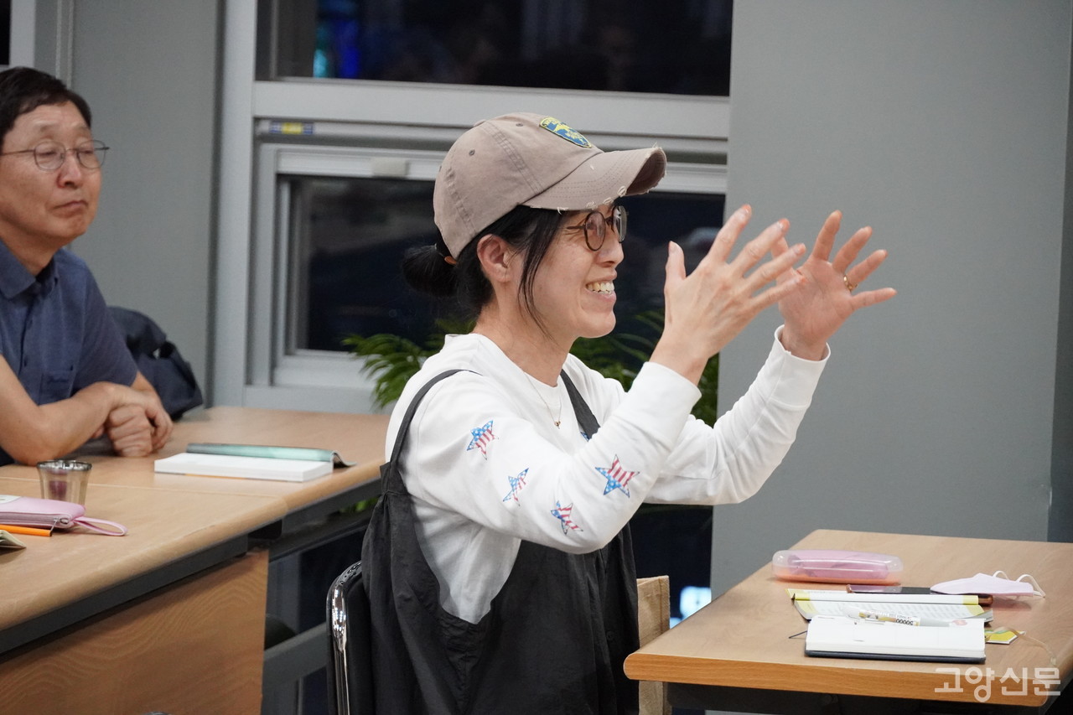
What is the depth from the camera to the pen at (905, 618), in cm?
524.2
